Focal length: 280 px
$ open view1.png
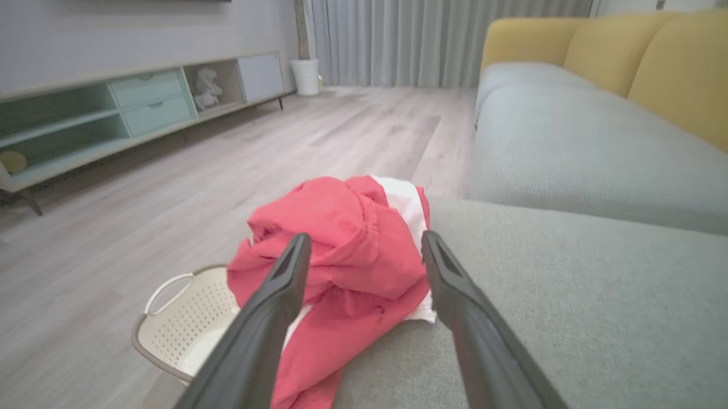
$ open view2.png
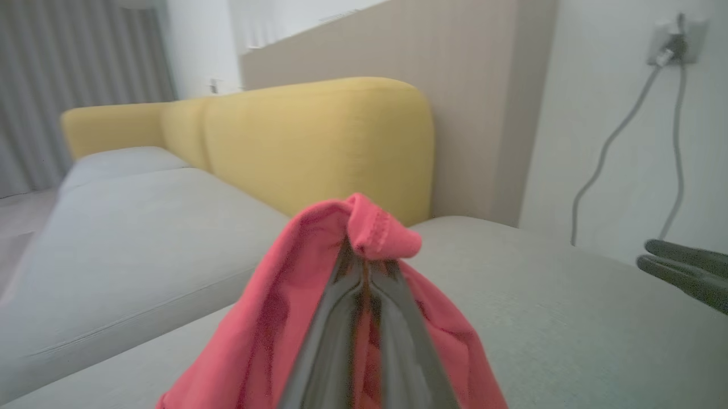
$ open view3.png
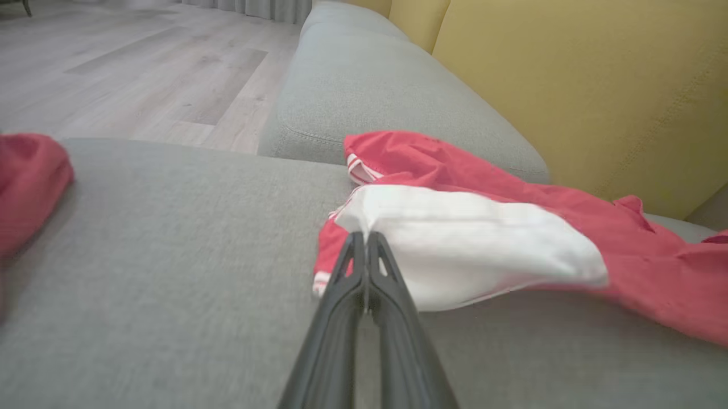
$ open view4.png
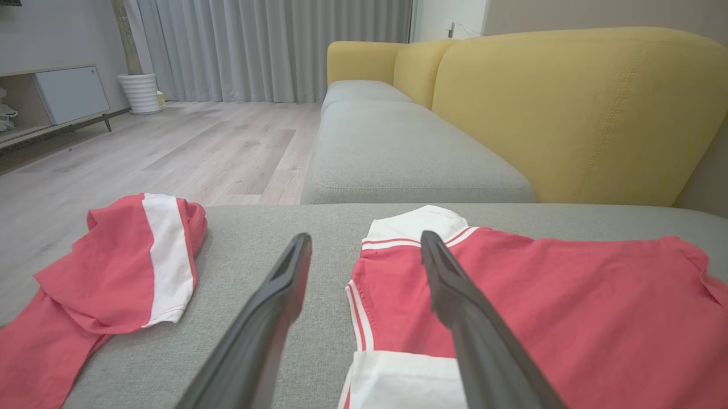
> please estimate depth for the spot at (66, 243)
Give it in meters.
0.92 meters
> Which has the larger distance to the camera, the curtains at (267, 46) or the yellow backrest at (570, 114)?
the curtains
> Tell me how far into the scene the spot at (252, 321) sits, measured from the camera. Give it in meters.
0.07 meters
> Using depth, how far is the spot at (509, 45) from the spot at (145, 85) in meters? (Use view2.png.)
3.55 meters
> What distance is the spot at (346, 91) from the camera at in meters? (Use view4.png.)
1.84 meters
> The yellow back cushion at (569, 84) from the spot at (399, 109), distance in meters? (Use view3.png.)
0.39 meters
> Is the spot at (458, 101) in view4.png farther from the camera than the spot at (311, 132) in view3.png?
yes
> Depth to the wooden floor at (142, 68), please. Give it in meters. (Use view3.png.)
1.29 meters
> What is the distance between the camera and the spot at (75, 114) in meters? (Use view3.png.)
0.90 meters
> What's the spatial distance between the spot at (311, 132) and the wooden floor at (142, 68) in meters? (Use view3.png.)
1.43 meters
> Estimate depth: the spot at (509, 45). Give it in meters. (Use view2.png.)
0.58 meters
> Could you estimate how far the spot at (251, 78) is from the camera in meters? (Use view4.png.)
3.35 meters
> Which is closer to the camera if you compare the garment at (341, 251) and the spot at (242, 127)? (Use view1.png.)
the garment at (341, 251)
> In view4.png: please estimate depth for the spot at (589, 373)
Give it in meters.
0.20 meters
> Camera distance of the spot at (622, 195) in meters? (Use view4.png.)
0.60 meters
